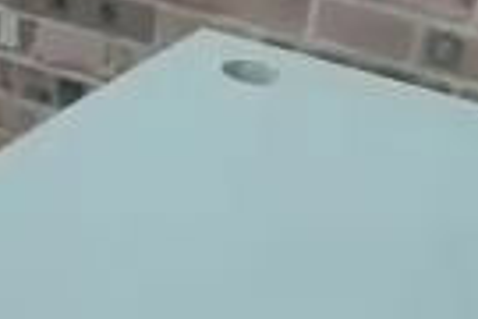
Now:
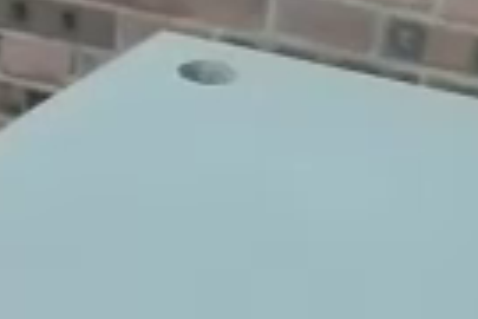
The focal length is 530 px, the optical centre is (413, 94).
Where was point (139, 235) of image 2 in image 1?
[199, 229]
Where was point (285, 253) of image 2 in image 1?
[341, 253]
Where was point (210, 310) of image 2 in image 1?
[275, 305]
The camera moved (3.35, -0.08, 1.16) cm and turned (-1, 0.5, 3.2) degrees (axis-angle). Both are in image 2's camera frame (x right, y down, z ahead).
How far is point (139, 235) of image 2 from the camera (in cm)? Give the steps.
Same point in image 1: (199, 229)
Lens distortion: too large to triangulate
Depth ≈ 27.5 cm
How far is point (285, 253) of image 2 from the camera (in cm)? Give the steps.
Same point in image 1: (341, 253)
Lens distortion: too large to triangulate
Depth ≈ 29.2 cm
